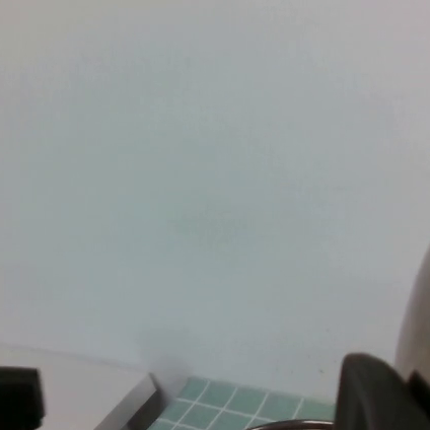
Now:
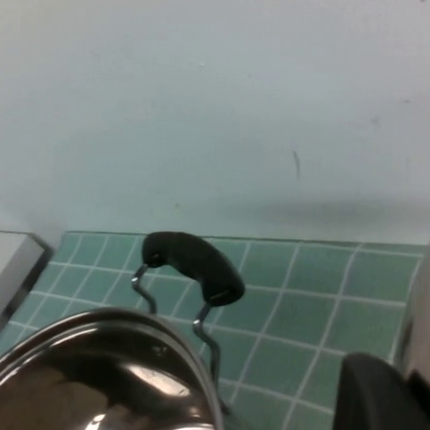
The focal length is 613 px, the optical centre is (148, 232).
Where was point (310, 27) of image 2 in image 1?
out of view
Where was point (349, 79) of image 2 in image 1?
out of view
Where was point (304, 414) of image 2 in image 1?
out of view
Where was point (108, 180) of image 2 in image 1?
[270, 334]
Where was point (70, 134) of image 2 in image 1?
[258, 292]
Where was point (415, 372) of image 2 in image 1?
on the gripper
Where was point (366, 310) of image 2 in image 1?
out of view
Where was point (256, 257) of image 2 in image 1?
hidden
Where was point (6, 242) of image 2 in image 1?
[126, 375]
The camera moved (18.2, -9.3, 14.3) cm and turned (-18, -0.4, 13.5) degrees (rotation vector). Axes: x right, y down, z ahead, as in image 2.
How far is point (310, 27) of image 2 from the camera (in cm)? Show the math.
In image 1: out of view, so can't triangulate
Depth by eye ≈ 30.4 cm
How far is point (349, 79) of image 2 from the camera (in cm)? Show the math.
In image 1: out of view, so can't triangulate
Depth by eye ≈ 32.3 cm
